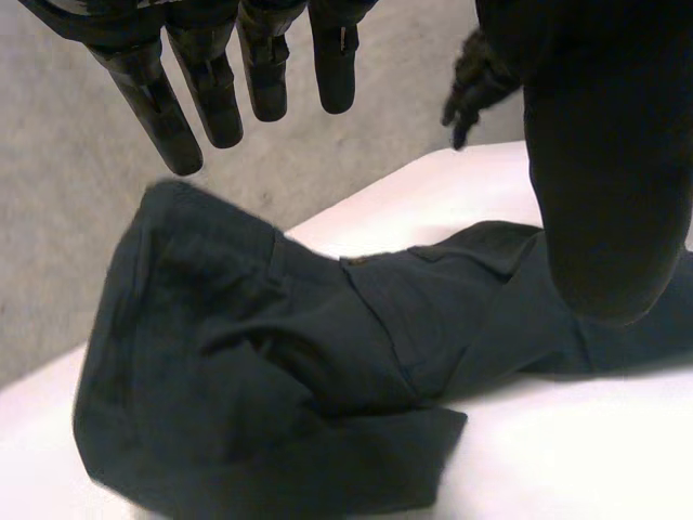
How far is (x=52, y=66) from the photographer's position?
1.885 feet

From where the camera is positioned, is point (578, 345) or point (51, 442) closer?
point (578, 345)

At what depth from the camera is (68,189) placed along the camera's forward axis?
23.78 inches

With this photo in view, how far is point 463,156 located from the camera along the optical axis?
2.790ft

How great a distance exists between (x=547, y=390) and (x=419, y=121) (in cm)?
80.1

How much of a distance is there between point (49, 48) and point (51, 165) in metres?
0.15

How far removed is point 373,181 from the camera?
91.3 centimetres

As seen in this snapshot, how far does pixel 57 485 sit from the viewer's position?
0.36 m

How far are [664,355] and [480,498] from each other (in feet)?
0.52

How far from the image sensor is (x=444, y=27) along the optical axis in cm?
96.7

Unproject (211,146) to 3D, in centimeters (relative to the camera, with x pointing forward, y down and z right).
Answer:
(70.8, -19.5, -22.7)

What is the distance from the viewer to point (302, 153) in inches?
31.87

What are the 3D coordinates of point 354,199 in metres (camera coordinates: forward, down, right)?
(0.840, -0.126, 0.014)

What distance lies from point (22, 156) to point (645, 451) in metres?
0.73

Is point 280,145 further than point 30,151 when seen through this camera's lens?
Yes

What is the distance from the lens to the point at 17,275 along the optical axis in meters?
0.58

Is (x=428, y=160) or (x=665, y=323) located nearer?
(x=665, y=323)

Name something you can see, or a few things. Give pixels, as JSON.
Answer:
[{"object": "cloth", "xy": [271, 358]}]
